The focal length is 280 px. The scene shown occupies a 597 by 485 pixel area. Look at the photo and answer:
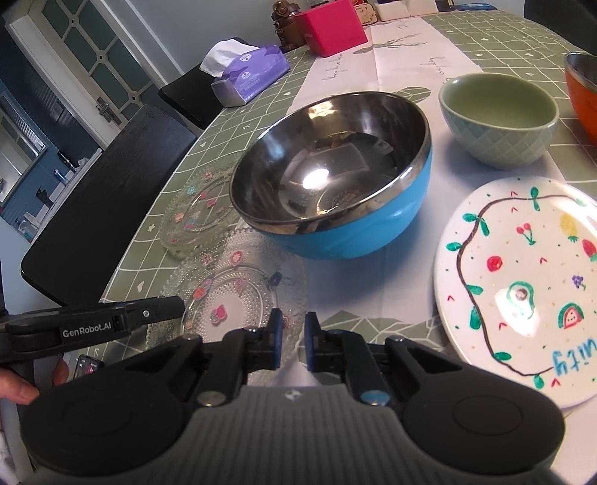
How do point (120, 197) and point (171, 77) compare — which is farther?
point (171, 77)

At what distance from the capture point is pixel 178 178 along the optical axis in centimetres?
41.7

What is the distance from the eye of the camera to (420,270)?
0.156 metres

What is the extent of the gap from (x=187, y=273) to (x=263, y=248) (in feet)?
0.283

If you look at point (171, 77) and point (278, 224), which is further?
point (171, 77)

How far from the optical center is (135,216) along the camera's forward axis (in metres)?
0.412

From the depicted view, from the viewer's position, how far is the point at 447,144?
0.204 meters

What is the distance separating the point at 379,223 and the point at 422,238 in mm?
59

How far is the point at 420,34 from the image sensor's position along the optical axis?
0.409 m

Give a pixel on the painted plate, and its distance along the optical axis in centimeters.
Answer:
(522, 280), 11.5 centimeters

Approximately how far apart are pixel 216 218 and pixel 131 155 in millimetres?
299

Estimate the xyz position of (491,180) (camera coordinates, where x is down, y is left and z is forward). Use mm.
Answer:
(-52, -146, 164)

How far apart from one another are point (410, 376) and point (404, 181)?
83 millimetres

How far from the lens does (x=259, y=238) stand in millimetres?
238

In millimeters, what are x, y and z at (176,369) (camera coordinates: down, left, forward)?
(32, 32, 66)

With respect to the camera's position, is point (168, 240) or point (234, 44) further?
point (234, 44)

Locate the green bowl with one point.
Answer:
[496, 122]

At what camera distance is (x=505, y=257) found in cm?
12.8

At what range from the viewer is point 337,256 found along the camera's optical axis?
0.152m
